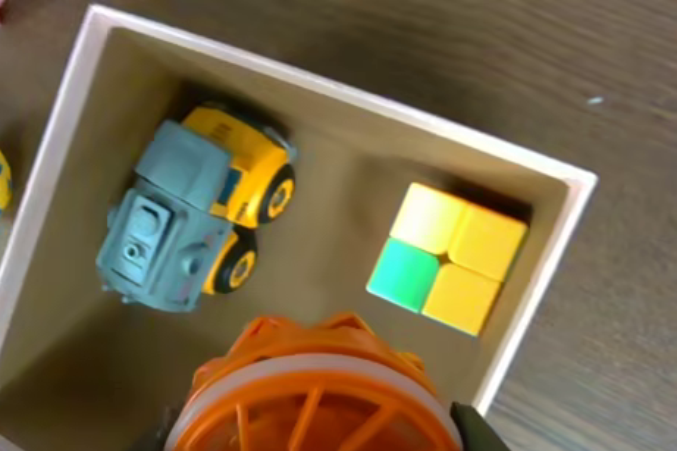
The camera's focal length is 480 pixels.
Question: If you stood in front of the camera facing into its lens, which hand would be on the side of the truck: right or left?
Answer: Right.

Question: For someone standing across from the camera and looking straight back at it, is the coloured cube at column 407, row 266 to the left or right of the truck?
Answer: Left.

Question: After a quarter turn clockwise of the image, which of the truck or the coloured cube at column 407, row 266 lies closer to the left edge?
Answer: The coloured cube.

